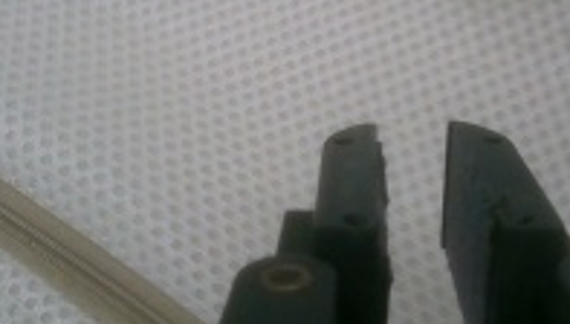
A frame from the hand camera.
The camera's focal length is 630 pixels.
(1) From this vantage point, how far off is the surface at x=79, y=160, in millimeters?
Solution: 154 millimeters.
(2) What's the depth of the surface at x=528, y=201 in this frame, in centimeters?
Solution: 7 centimeters.
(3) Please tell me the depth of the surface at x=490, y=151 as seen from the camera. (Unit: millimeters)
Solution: 87 millimeters.
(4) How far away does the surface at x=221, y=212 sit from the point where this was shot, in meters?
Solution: 0.14 meters.
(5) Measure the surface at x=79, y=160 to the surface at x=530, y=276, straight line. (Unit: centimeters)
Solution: 11 centimeters.
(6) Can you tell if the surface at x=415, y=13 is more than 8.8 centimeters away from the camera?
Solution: Yes.
